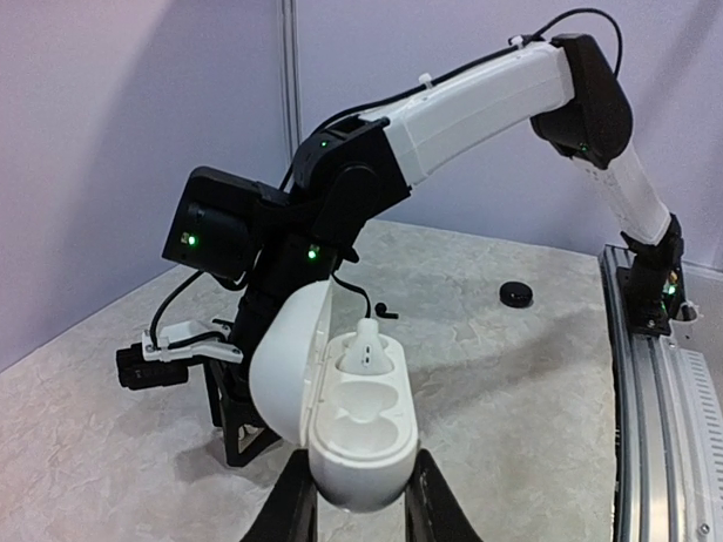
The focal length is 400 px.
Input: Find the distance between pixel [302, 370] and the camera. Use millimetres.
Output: 78 mm
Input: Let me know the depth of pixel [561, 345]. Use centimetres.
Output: 45 cm
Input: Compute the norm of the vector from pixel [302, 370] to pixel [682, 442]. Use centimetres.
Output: 42 cm
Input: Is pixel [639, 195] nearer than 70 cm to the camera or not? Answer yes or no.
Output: yes
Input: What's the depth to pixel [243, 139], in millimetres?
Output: 793 mm
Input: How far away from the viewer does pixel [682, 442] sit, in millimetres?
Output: 286 mm
